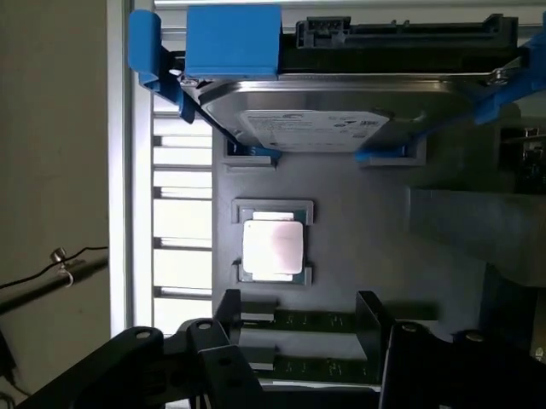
- Does the camera see the grey holder at <309, 210> at a greater distance than the silver hard drive at <316, 119>?
- yep
- Tell me how far it is between the grey holder at <309, 210> and the cpu at <273, 250>. [centimeters] Tell me briefly.
- About 3.8 centimetres.
- Identify the one closer to the camera: the surface at <50, 373> or the surface at <166, 285>. Tell me briefly.
- The surface at <166, 285>.
- What is the range offset of the surface at <305, 246> behind the surface at <79, 388> in centimeters? Tell me briefly.
- The surface at <305, 246> is farther by 17.2 centimetres.
- the surface at <330, 353> further than 30 centimetres from cam
- nope
- does the camera sit more than 40 centimetres from the cpu at <273, 250>
- nope
- What depth would a depth sensor at the camera report for the surface at <19, 78> in centimeters? Tell me briefly.
- Somewhere near 117.4 centimetres.
- Is the surface at <162, 390> less than 4 centimetres from the camera?
- nope
